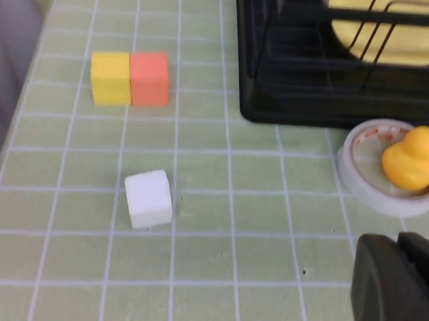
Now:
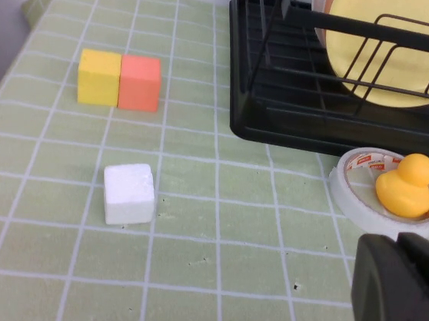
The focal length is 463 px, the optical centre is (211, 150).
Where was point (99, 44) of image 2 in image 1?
[108, 34]
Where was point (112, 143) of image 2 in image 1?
[130, 146]
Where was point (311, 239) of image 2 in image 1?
[320, 223]
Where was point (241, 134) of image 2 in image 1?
[251, 119]
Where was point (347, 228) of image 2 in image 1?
[353, 207]
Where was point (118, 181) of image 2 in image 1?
[137, 192]
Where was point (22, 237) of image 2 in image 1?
[62, 249]
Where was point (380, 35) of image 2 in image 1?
[376, 19]
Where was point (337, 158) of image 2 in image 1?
[345, 134]
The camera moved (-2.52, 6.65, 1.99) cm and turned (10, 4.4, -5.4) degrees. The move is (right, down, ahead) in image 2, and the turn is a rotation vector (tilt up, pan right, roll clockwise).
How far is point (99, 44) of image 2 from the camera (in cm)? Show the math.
In image 1: (108, 34)
Lens distortion: small
Without the rotation = (108, 34) rotated by (-10, -4.4, 5.4) degrees = (81, 105)
Shift in y = 105 - 44 = 61 px
Pixels from centre = 105 - 150 = -45 px
Depth = (focal length * move down - pixels from centre * move ahead) / shift = (463 * 6.65 - (-45) * 1.99) / 61 = (3078.95 - (-89.55)) / 61 = 3168.5 / 61 = 51.9 cm
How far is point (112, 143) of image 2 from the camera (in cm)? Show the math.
In image 1: (130, 146)
Lens distortion: small
Without the rotation = (130, 146) rotated by (-10, -4.4, 5.4) degrees = (88, 218)
Shift in y = 218 - 143 = 75 px
Pixels from centre = 218 - 150 = 68 px
Depth = (focal length * move down - pixels from centre * move ahead) / shift = (463 * 6.65 - 68 * 1.99) / 75 = (3078.95 - 135.32) / 75 = 2943.63 / 75 = 39.2 cm
